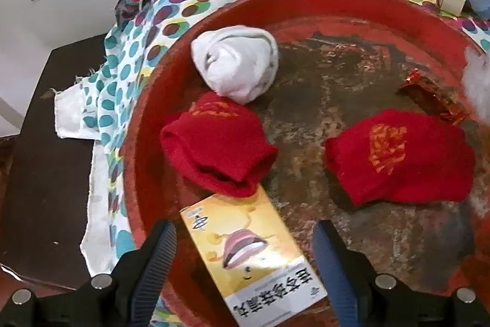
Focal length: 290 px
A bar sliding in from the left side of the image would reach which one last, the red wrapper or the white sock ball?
The red wrapper
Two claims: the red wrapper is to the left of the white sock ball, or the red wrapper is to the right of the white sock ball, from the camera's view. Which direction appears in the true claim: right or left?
Right
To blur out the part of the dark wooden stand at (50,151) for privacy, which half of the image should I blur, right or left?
Left
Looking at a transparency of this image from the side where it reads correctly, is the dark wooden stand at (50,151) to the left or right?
Left
